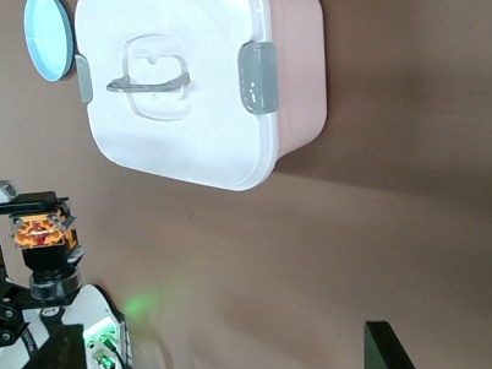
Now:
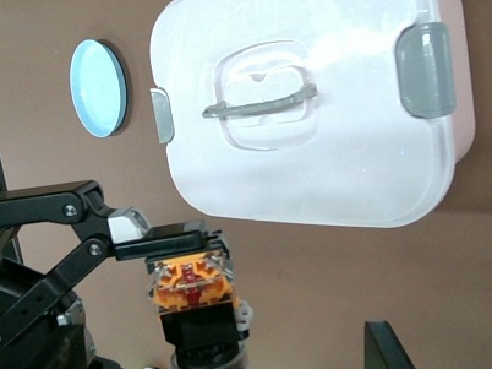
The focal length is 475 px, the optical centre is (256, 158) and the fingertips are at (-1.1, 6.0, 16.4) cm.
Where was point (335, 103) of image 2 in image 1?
[201, 91]
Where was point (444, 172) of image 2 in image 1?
[269, 153]
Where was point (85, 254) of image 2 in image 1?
out of view
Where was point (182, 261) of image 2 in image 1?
[33, 218]
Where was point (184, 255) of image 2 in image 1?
[34, 214]
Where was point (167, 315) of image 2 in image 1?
[24, 250]
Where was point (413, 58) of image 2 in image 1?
[248, 67]
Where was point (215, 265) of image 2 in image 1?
[54, 222]
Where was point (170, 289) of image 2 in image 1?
[26, 234]
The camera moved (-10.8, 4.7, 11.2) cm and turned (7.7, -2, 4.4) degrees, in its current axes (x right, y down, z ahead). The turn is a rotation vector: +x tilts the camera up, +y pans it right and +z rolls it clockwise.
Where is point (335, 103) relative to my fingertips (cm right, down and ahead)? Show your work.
In image 1: (201, 91)
Lens distortion: small
Corrected for the turn = (201, 91) rotated by (-7.7, 2, -4.4) degrees = (216, 159)
Parallax in x = 216 − 335 = -119 px
Pixels from centre = 216 − 256 = -40 px
Depth = (focal length × move right − pixels from centre × move ahead) ÷ parallax = (475 × (-10.8) − (-40) × 11.2) ÷ (-119) = (-5130 − (-448)) ÷ (-119) = -4682 ÷ (-119) = 39.3 cm
Right of the camera = (x − centre x) × depth ÷ focal length = (335 − 256) × 39.3 ÷ 475 = 6.5 cm
Down from the camera = (y − centre y) × depth ÷ focal length = (103 − 158) × 39.3 ÷ 475 = -4.6 cm
From the fingertips = (right, down, depth) − fingertips = (6.5, -4.6, 39.3) − (-1.1, 6.0, 16.4) = (7.6, -10.6, 22.9) cm
Between the fingers? no
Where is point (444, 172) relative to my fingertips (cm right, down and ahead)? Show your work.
In image 1: (269, 153)
Lens distortion: small
Corrected for the turn = (269, 153) rotated by (-7.7, 2, -4.4) degrees = (288, 215)
Parallax in x = 288 − 444 = -156 px
Pixels from centre = 288 − 256 = 32 px
Depth = (focal length × move right − pixels from centre × move ahead) ÷ parallax = (475 × (-10.8) − 32 × 11.2) ÷ (-156) = (-5130 − 358.4) ÷ (-156) = -5488.4 ÷ (-156) = 35.2 cm
Right of the camera = (x − centre x) × depth ÷ focal length = (444 − 256) × 35.2 ÷ 475 = 13.9 cm
Down from the camera = (y − centre y) × depth ÷ focal length = (172 − 158) × 35.2 ÷ 475 = 1.0 cm
From the fingertips = (right, down, depth) − fingertips = (13.9, 1.0, 35.2) − (-1.1, 6.0, 16.4) = (15.0, -5.0, 18.8) cm
Between the fingers? no
